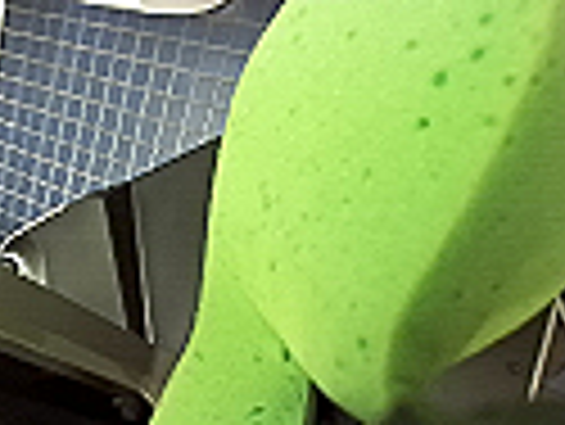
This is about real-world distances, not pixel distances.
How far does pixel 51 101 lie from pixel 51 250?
51.0 centimetres

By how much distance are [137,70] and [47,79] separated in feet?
0.848

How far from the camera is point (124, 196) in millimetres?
518

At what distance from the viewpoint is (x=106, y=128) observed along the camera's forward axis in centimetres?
82.3

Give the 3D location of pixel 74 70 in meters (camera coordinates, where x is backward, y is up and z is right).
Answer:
(-0.849, 0.306, -0.447)

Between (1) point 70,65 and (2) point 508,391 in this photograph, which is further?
(1) point 70,65

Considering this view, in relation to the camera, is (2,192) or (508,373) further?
(2,192)

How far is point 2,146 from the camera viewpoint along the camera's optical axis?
94.6cm

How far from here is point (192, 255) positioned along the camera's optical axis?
0.470 m

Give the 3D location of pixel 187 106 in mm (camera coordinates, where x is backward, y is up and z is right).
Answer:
(-746, 200, -179)

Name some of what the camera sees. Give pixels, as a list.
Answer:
- sponge (422,192)

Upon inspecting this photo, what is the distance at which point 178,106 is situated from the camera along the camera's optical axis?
0.753 metres

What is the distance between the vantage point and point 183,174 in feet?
1.646

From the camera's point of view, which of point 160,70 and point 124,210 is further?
point 160,70

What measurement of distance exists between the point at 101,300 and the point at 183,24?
20.78 inches

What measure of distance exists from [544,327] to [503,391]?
0.059 m

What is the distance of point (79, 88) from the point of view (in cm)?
84.7

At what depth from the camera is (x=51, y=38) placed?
86.9 cm
